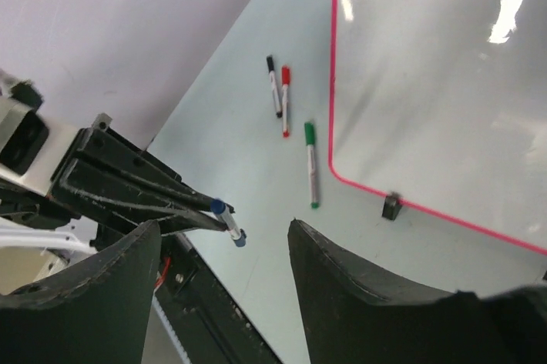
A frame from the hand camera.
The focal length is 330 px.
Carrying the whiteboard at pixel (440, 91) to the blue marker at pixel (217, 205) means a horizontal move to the left in the frame.
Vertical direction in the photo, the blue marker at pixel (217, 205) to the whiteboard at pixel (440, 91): up.
